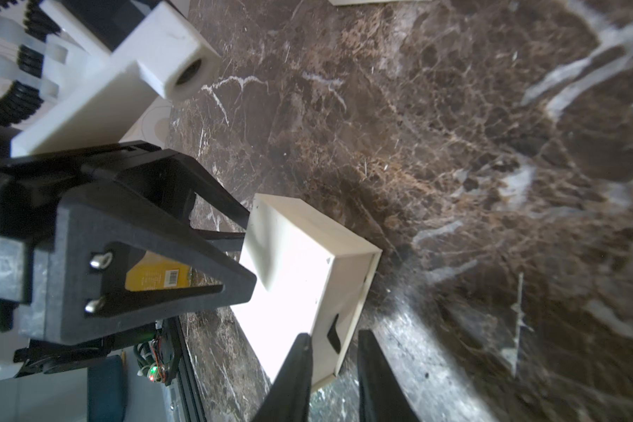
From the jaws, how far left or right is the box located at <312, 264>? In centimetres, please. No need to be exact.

left by 1 centimetre

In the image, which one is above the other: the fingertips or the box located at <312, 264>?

the box located at <312, 264>

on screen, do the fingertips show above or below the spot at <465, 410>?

above

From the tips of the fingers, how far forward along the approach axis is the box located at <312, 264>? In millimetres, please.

approximately 24 millimetres

